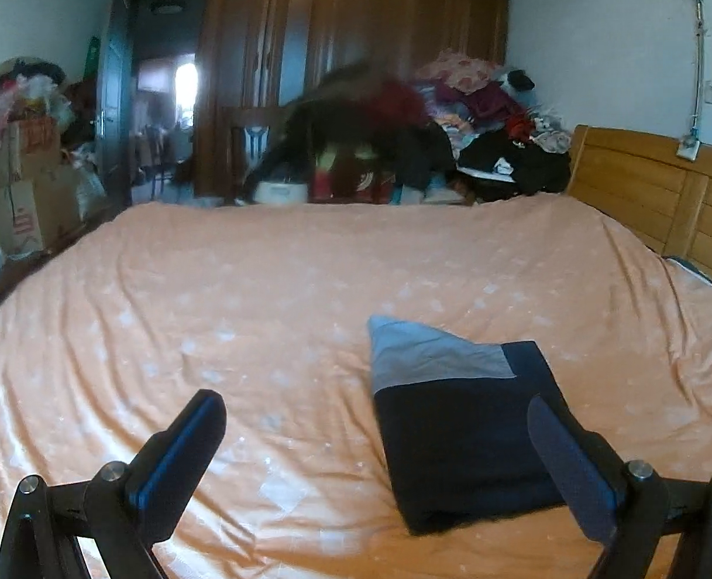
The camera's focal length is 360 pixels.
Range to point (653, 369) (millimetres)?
499 mm from the camera.
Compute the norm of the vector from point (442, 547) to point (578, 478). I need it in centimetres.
They're about 27.6 cm apart.
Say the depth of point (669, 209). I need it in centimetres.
Approximately 89.7 cm.
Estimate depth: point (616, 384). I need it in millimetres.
Looks like 477 mm.
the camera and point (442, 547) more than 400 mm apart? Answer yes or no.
No.
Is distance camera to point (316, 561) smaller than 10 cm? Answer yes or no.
No.
